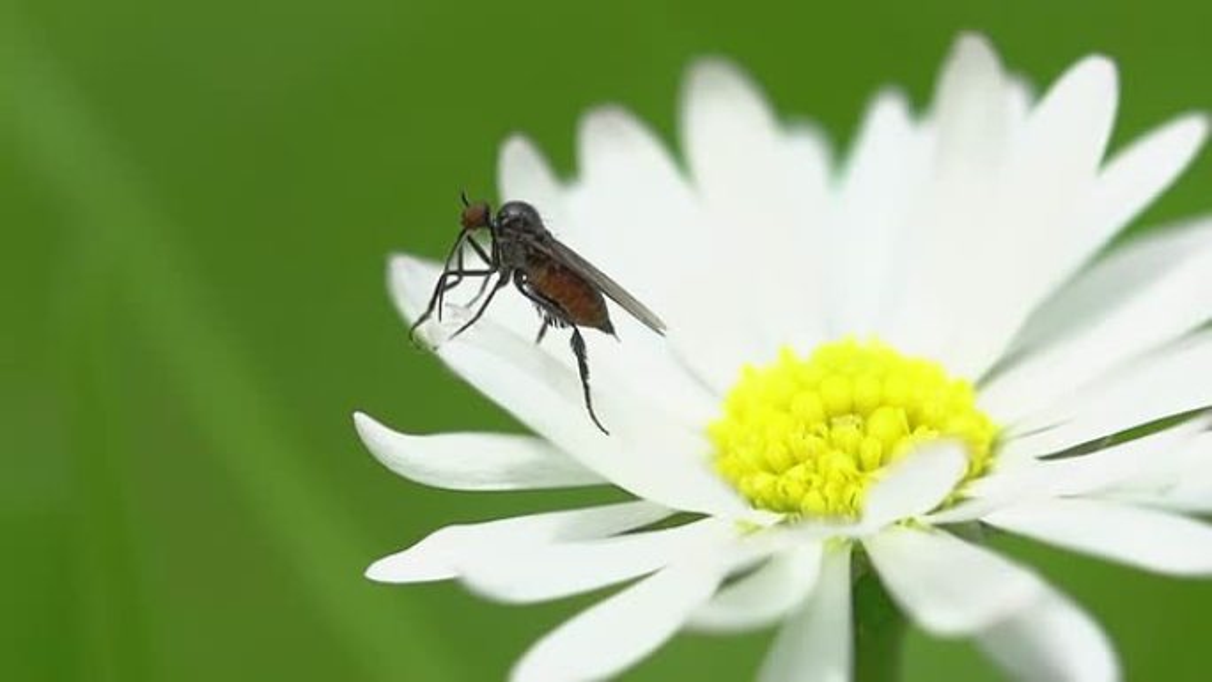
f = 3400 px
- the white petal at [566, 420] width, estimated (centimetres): 0.3
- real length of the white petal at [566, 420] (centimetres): 1.0
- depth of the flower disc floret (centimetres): 8.5
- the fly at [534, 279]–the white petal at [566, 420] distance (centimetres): 0.7
